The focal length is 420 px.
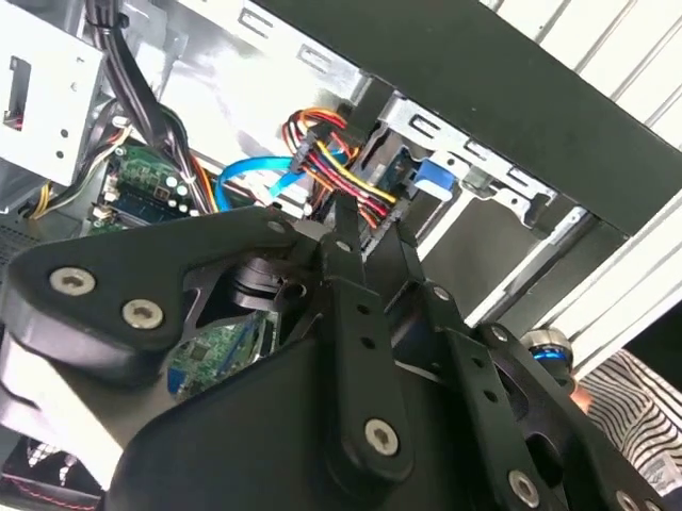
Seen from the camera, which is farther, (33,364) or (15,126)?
(15,126)

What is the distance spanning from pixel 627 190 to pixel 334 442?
0.166m

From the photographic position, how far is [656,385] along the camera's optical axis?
644 mm

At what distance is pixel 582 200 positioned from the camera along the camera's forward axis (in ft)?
0.557

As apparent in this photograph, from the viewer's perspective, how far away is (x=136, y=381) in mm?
66

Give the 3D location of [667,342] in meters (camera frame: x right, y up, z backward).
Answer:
(0.537, -0.145, -0.682)

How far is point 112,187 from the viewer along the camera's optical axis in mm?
325

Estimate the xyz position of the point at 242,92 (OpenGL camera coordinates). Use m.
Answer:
(-0.072, 0.120, -0.313)

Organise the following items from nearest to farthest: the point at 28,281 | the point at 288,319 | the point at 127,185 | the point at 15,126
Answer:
the point at 28,281
the point at 288,319
the point at 15,126
the point at 127,185

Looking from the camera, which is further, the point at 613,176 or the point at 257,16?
the point at 613,176

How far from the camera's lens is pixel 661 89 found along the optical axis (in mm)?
319

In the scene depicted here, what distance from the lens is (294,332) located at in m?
0.104

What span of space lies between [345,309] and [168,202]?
11.17 inches

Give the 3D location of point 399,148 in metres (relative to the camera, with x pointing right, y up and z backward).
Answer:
(0.027, 0.047, -0.188)

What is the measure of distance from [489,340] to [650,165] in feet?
0.360

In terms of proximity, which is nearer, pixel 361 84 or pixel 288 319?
pixel 288 319

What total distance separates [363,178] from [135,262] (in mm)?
133

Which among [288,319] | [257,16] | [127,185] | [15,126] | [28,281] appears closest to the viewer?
[28,281]

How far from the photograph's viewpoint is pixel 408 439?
0.065m

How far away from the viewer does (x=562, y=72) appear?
143 mm

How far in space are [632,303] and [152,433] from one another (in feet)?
1.615

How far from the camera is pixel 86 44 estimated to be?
0.148 meters

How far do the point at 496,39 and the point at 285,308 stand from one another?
0.111m
